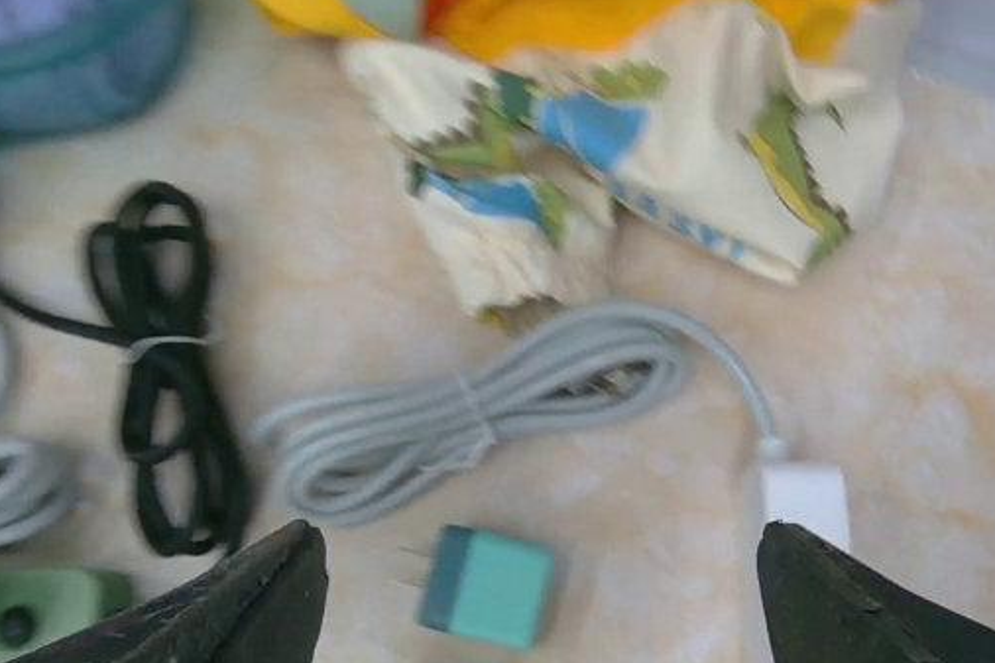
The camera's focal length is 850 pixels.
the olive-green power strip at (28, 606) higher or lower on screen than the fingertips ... lower
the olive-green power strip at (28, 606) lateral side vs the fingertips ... left
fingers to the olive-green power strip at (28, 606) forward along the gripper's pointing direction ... 3.0 in
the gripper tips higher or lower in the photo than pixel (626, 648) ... higher
